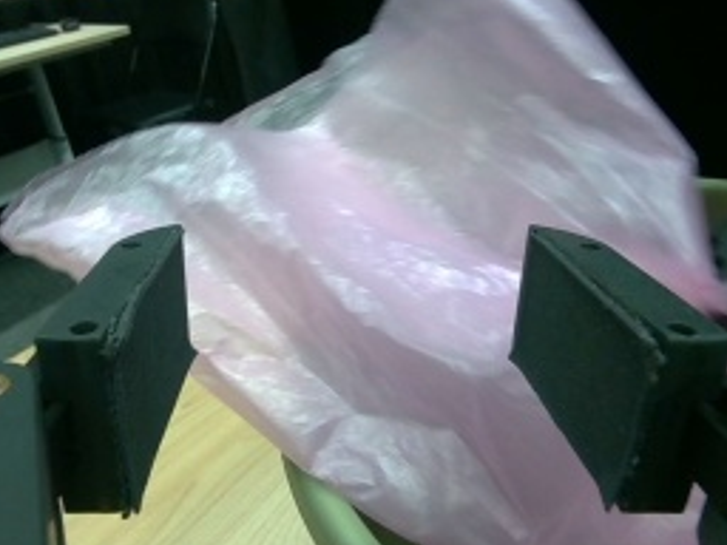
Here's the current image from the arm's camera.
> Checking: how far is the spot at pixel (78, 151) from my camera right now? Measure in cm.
208.1
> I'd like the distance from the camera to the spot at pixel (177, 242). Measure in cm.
9.8
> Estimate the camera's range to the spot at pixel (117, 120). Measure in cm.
189.6
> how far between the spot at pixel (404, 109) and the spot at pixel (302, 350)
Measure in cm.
8.3
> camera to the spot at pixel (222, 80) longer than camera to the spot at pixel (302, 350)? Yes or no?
yes
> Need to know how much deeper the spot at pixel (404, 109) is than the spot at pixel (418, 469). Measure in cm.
3.9
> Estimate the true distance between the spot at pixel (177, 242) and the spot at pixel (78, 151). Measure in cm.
224.9
